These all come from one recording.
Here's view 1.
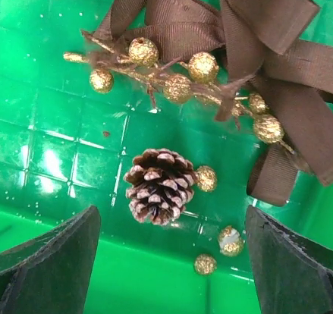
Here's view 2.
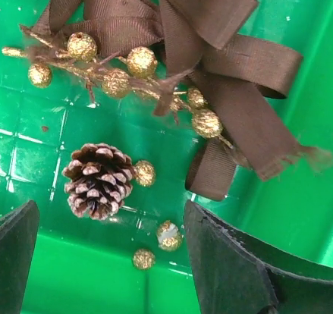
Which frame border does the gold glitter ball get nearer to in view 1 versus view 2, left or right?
right
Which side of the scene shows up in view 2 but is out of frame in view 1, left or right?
right
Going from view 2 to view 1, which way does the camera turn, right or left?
left
